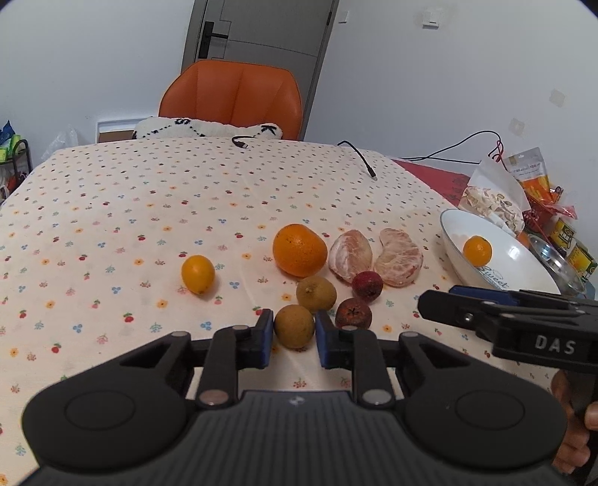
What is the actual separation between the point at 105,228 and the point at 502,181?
0.598 meters

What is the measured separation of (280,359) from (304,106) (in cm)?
187.1

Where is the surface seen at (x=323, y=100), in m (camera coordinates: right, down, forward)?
(0.176, -0.954, 1.591)

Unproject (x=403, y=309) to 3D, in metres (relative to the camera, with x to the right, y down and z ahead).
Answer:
(0.089, 0.050, 0.215)

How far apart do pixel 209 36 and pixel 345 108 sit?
0.904m

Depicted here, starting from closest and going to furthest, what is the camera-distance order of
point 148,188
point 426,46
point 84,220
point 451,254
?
1. point 84,220
2. point 451,254
3. point 148,188
4. point 426,46

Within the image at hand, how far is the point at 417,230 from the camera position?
344 mm

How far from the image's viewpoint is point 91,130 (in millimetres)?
1186

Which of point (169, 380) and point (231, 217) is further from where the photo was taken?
point (231, 217)

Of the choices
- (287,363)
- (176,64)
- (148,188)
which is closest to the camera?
(287,363)

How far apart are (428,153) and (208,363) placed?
3.869 ft

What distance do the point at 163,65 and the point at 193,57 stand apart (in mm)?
180

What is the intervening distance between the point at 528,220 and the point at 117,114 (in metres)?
1.940

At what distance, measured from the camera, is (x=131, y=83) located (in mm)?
1151

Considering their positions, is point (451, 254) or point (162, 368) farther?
point (451, 254)

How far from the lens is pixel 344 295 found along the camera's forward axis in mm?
215

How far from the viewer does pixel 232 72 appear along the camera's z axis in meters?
0.797

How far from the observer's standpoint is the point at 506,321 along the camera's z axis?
10.7 cm

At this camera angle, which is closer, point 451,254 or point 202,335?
point 202,335

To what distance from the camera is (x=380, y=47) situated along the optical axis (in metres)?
1.099

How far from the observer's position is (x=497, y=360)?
7.26 inches

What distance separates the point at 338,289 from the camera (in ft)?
0.722

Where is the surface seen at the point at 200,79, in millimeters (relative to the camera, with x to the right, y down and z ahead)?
(-320, -572, 767)
